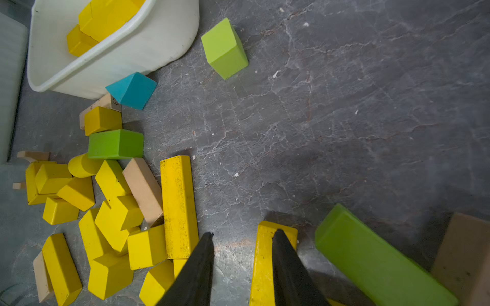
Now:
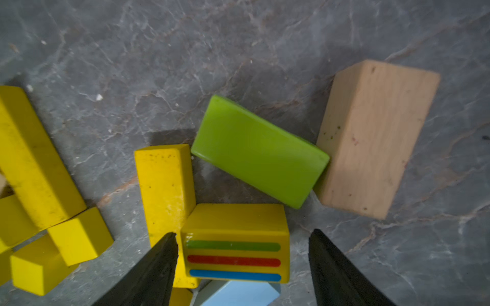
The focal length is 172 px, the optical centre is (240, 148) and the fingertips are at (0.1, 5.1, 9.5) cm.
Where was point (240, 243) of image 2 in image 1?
out of view
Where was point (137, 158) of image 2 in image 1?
[260, 231]
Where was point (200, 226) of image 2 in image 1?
out of view
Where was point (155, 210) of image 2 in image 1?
[262, 279]
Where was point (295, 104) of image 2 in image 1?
[406, 226]
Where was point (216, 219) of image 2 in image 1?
out of view
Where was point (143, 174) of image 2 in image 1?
[261, 245]
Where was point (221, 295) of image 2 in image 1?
out of view
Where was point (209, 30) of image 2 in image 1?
[331, 152]
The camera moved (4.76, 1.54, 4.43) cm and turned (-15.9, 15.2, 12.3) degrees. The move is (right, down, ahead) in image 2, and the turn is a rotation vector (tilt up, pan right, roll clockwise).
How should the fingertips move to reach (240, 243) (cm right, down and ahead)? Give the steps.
Same point in image 1: out of view, so can't triangulate
Estimated depth ≈ 8.5 cm
Right of the camera ≈ 0.0 cm
Down from the camera ≈ 4.4 cm
From the fingertips = (right, down, depth) - fingertips = (0.0, 4.4, 8.5) - (0.1, 5.1, 9.5) = (-0.1, -0.7, -1.0) cm
Would the fingertips close on that exact spot? maybe
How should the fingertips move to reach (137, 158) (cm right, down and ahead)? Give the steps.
Same point in image 1: (260, 231)
Lens distortion: small
Corrected for the turn = (260, 231) rotated by (15.9, -15.2, -12.3) degrees = (225, 177)
Disparity in x = 225 - 137 = 88 px
Pixels from centre = 225 - 240 = -15 px
Depth = (focal length * move right - pixels from centre * move ahead) / disparity = (172 * 4.76 - (-15) * 4.43) / 88 = (818.72 - (-66.45)) / 88 = 885.17 / 88 = 10.1 cm
Right of the camera = (x - centre x) * depth / focal length = (137 - 240) * 10.1 / 172 = -6.0 cm
Down from the camera = (y - centre y) * depth / focal length = (158 - 148) * 10.1 / 172 = 0.6 cm
From the fingertips = (right, down, depth) - fingertips = (-6.0, 0.6, 10.1) - (0.1, 5.1, 9.5) = (-6.1, -4.5, 0.6) cm
Would the fingertips close on that exact spot? no
